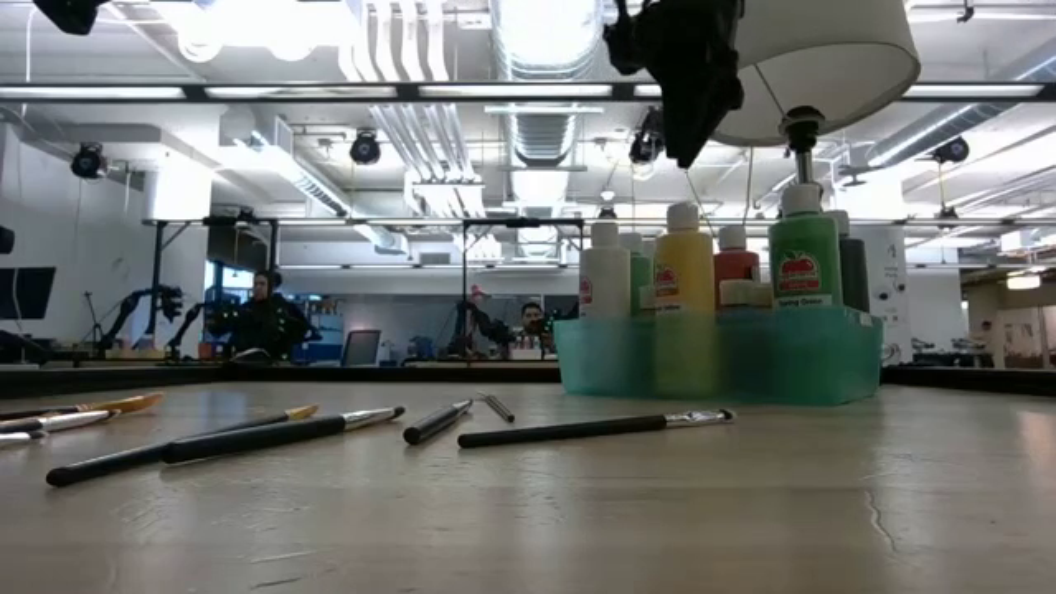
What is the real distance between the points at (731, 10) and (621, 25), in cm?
9.0
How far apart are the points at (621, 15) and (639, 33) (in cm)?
7.4
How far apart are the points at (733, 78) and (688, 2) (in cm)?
14.6
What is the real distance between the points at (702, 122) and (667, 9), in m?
0.128
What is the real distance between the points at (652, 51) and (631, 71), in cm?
3.5
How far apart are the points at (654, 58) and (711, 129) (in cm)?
8.6
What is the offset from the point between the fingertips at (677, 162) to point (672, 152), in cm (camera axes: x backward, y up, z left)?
2.3, 0.3, 1.1
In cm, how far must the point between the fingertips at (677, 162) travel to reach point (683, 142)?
3.1
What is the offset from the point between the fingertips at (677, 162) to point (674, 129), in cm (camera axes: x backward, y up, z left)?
2.9, 2.0, 1.1
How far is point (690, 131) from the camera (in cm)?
44.6
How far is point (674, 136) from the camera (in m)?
0.453
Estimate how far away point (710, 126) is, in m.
0.491
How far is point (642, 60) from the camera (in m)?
0.501
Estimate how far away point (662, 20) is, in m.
0.393
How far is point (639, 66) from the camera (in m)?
0.513
